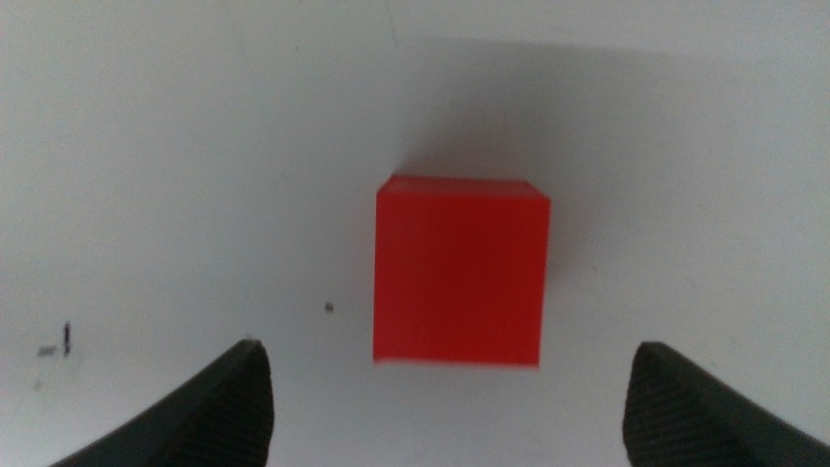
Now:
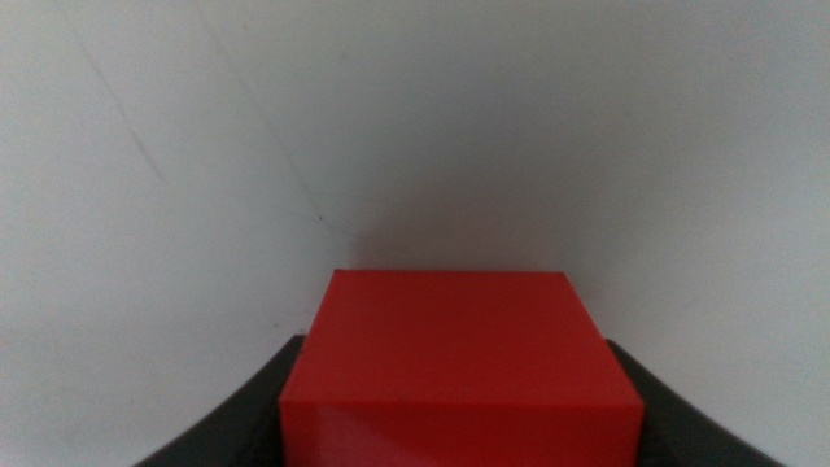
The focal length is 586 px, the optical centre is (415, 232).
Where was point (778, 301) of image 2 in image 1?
[219, 291]
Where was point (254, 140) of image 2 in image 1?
out of view
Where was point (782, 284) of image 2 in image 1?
[220, 280]
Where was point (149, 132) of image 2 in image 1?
out of view
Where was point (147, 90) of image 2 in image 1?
out of view
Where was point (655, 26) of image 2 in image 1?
[127, 116]
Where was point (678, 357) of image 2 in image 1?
[161, 318]
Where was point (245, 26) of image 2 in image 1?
out of view
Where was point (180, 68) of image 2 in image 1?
out of view
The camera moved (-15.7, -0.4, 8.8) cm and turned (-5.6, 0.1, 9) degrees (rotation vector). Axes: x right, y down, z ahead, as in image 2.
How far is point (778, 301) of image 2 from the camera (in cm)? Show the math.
Match in image 1: (219, 291)
Lens distortion: small
With the camera's turn undone = (219, 291) rotated by (5.6, -0.1, -9) degrees = (226, 264)
Shift in x = 226 - 778 = -552 px
Pixels from centre = 226 - 415 = -189 px
Depth = (focal length * move right - pixels from centre * move ahead) / shift = (586 * (-15.7) - (-189) * 8.8) / (-552) = (-9200.2 - (-1663.2)) / (-552) = -7537 / (-552) = 13.7 cm
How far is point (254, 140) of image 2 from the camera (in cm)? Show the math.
Match in image 1: out of view, so can't triangulate
Depth by eye ~ 12.3 cm
